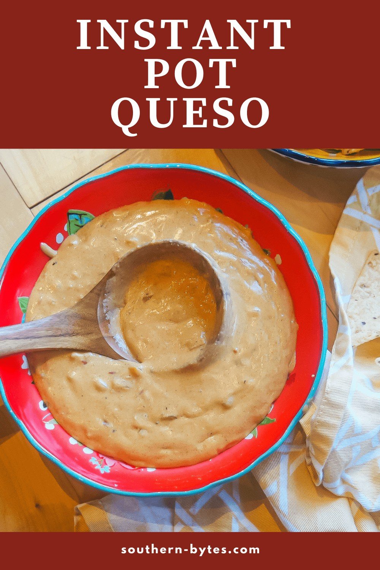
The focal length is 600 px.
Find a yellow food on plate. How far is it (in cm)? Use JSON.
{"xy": [163, 333], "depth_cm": 35.7}
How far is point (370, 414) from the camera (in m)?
0.376
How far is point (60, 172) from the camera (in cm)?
40.0
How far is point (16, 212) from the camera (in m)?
0.397
